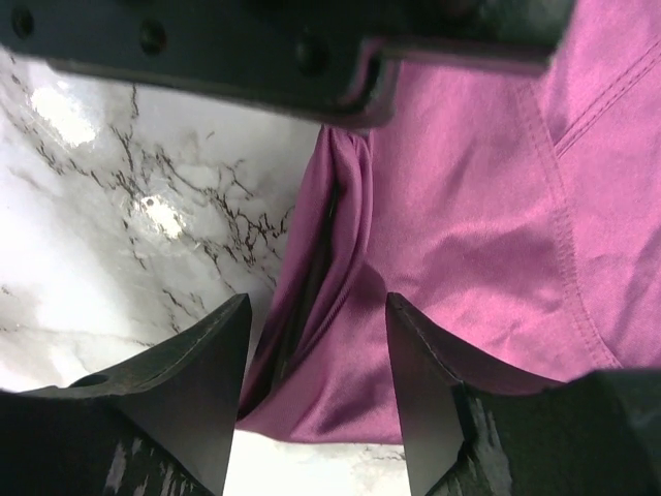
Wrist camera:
Determine whether point column 44, row 228 is located at a distance greater than 63 millimeters from the camera. Yes or no?
yes
Which is farther from the spot the photo was taken from, point column 209, row 247 or point column 376, row 479? Answer in a sentence.
I'd go with point column 376, row 479.
Could you tell me how far apart point column 376, row 479 and point column 347, row 217 really are? Tell me briefly.
approx 124 millimeters
Is point column 347, row 217 set back farther from the camera than point column 573, row 340? Yes or no?
no
What's the distance to point column 401, row 178 from the camera position? Tell me briefly.
Somewhere near 149 millimeters.
